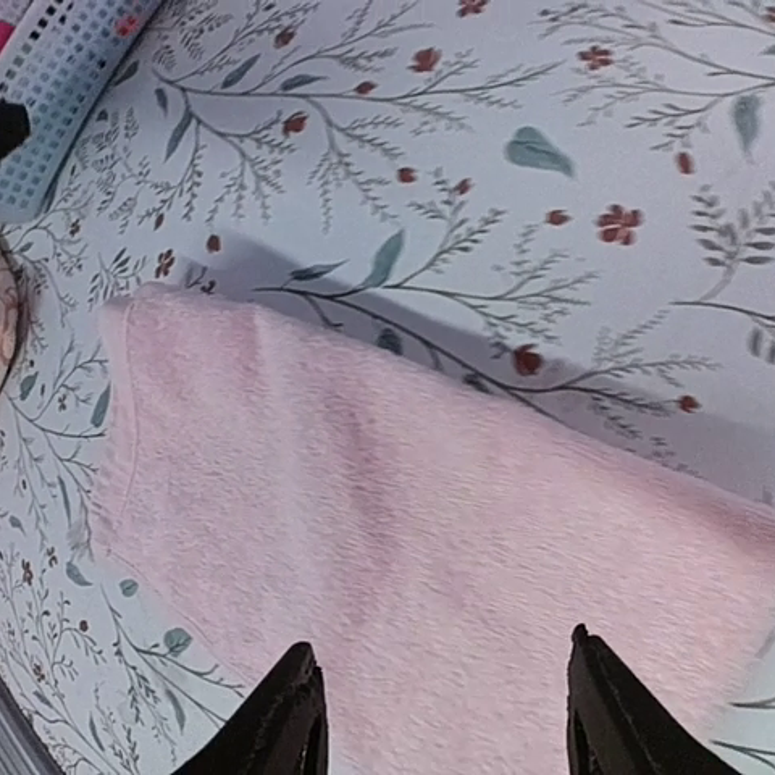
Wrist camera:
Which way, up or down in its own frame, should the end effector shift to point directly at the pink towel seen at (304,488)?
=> Down.
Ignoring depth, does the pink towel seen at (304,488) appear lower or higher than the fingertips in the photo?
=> Higher.
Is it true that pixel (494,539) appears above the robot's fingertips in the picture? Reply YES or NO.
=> YES.
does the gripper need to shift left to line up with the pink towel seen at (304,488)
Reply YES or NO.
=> YES.
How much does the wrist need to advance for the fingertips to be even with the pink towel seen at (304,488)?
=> About 0.105 meters.
